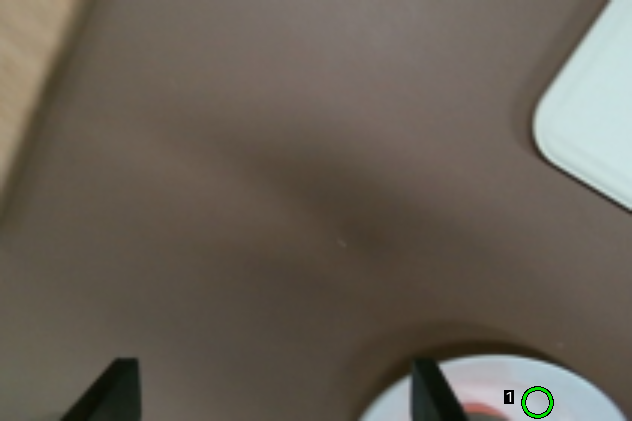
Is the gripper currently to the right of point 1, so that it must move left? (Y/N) N
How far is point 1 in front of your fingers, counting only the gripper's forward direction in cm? around 19.6 centimetres
